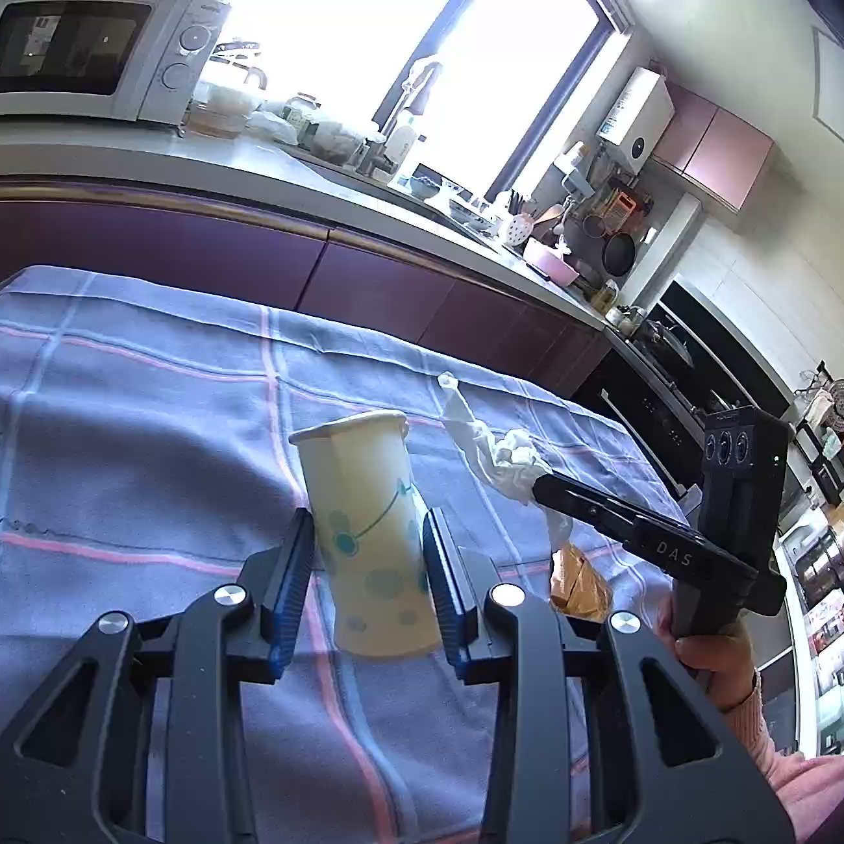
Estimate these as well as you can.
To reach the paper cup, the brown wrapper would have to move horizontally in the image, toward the left.
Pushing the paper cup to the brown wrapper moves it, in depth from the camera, farther
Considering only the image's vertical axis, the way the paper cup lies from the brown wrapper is up.
